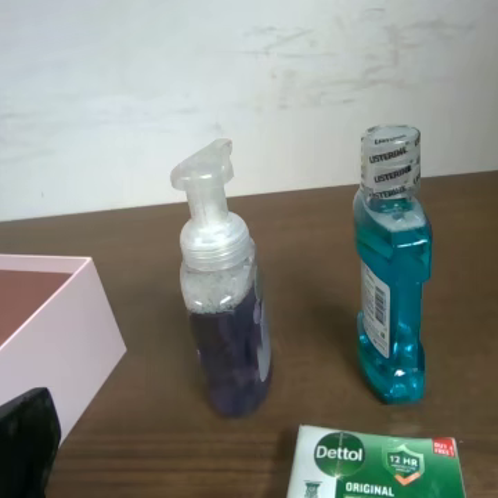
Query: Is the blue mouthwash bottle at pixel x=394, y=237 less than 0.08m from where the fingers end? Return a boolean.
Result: false
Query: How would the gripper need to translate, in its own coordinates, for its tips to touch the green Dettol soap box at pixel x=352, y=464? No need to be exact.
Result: 0.04m right, then 0.13m down, then 0.09m forward
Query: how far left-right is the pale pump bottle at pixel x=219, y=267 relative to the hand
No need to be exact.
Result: 0.03m left
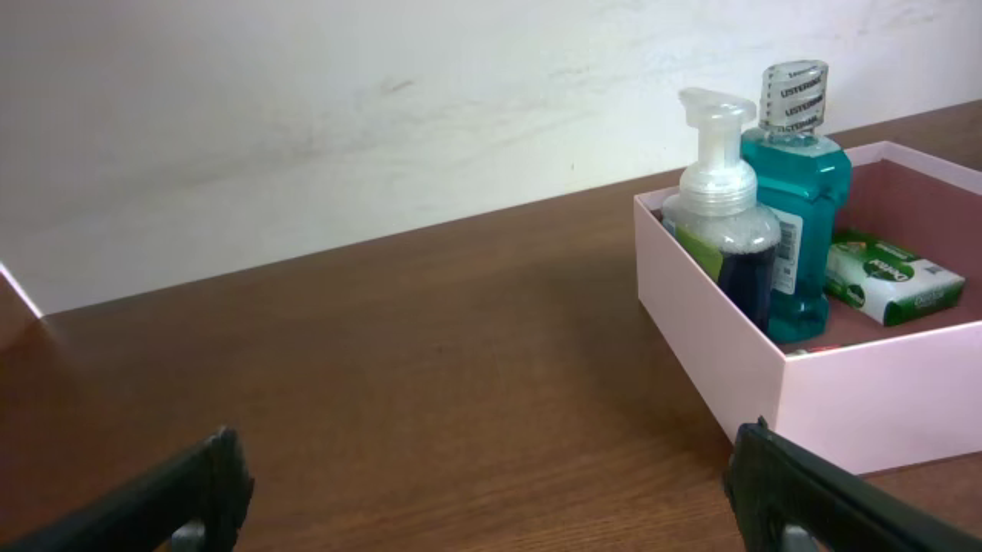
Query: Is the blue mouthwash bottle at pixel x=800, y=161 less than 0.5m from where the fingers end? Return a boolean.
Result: true
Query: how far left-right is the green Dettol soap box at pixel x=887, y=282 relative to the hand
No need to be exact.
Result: 0.26m right
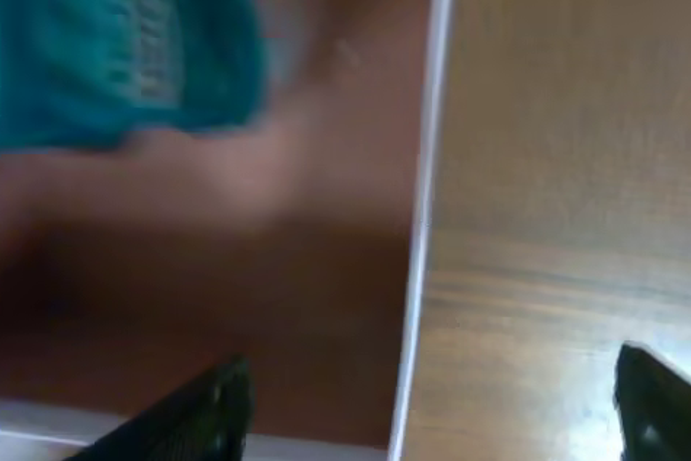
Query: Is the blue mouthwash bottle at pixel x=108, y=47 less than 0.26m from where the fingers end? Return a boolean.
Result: true
